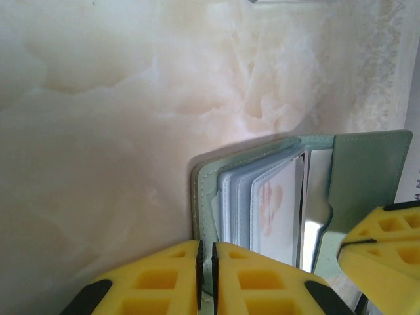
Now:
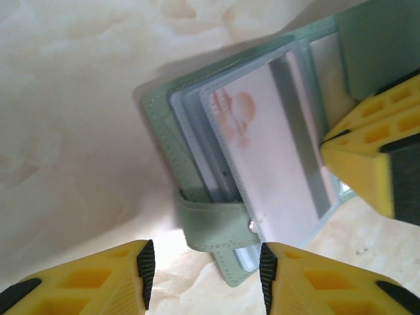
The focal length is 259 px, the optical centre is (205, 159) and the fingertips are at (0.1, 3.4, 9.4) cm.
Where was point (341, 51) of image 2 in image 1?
[331, 166]
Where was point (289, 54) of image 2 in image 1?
[302, 157]
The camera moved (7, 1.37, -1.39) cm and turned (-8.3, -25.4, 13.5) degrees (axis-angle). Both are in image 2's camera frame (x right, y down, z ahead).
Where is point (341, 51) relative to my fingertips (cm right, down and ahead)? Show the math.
Same point in image 1: (331, 166)
Lens distortion: small
Corrected for the turn = (331, 166) rotated by (8.3, 25.4, -13.5) degrees = (524, 61)
Disparity in x = 524 - 341 = 183 px
Pixels from centre = 524 - 205 = 319 px
Depth = (focal length × move right - pixels from centre × move ahead) / disparity = (259 × 7 - 319 × (-1.39)) / 183 = (1813 - (-443.41)) / 183 = 2256.41 / 183 = 12.3 cm
Right of the camera = (x - centre x) × depth / focal length = (341 - 205) × 12.3 / 259 = 6.5 cm
Down from the camera = (y - centre y) × depth / focal length = (51 - 159) × 12.3 / 259 = -5.1 cm
Offset = (right, down, depth) - fingertips = (6.5, -5.1, 12.3) - (0.1, 3.4, 9.4) = (6.4, -8.5, 2.9) cm
Is that point where the fingertips would close? no
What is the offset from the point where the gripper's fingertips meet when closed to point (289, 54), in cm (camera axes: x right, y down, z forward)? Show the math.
Same point in image 1: (302, 157)
Lens distortion: small
Corrected for the turn = (302, 157) rotated by (8.3, 25.4, -13.5) degrees = (466, 63)
Disparity in x = 466 - 289 = 177 px
Pixels from centre = 466 - 205 = 261 px
Depth = (focal length × move right - pixels from centre × move ahead) / disparity = (259 × 7 - 261 × (-1.39)) / 177 = (1813 - (-362.79)) / 177 = 2175.79 / 177 = 12.3 cm
Right of the camera = (x - centre x) × depth / focal length = (289 - 205) × 12.3 / 259 = 4.0 cm
Down from the camera = (y - centre y) × depth / focal length = (54 - 159) × 12.3 / 259 = -5.0 cm
Offset = (right, down, depth) - fingertips = (4.0, -5.0, 12.3) - (0.1, 3.4, 9.4) = (3.9, -8.4, 2.9) cm
Is that point where the fingertips would close? no
